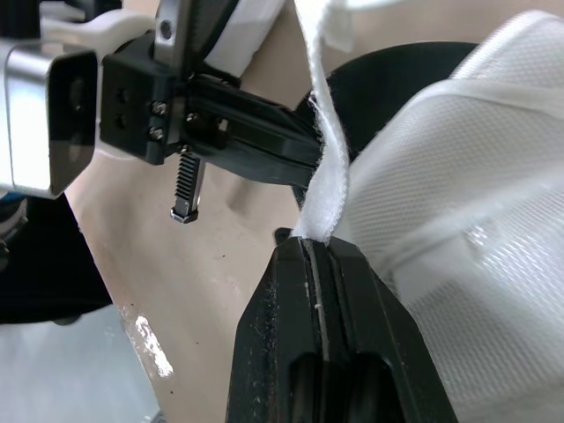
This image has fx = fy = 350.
What's the camera's distance to the spot at pixel <160, 40>?
12.7 centimetres.
What is the range offset of the spot at pixel <148, 69> behind the spot at pixel <466, 306>?
3.3 centimetres.
Distance from the spot at pixel <246, 243> to the spot at pixel <160, 40>?
10.4 centimetres.
Work out how far the spot at pixel <246, 243> is from the camera's viewpoint.
18.8 centimetres.
Range to the spot at pixel <520, 171>?
9.4 centimetres.
Camera-to-spot at pixel <334, 315> range?
6.2 centimetres.
how far the spot at pixel <144, 229> from the spot at pixel <148, 69>
14.9 centimetres.
